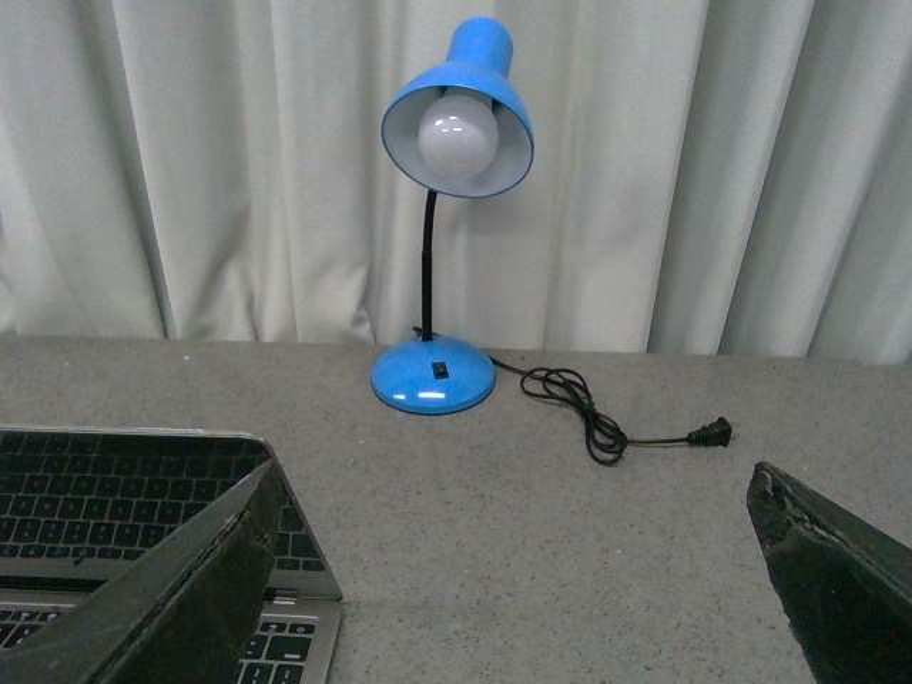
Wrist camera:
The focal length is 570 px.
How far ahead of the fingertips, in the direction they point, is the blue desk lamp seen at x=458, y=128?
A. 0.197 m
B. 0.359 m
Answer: B. 0.359 m
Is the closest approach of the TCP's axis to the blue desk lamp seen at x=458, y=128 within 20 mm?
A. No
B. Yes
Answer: B. Yes
